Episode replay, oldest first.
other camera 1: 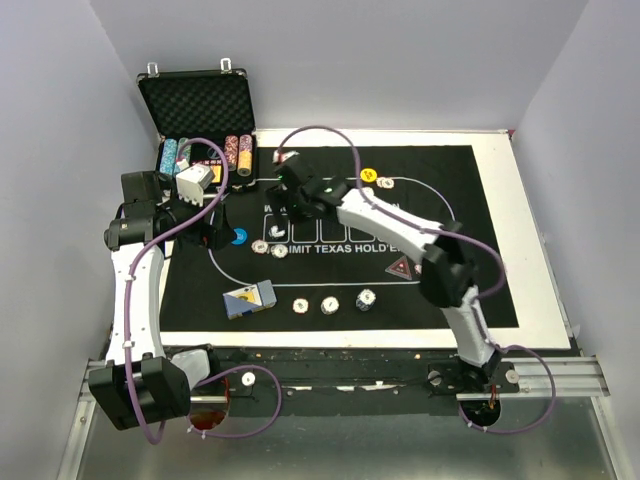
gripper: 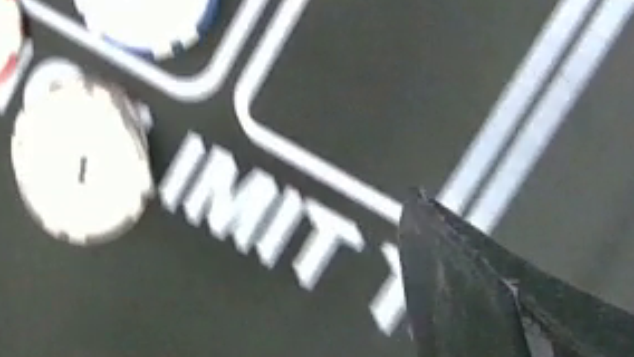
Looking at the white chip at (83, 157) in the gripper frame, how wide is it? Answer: Best guess: 4.1 cm.
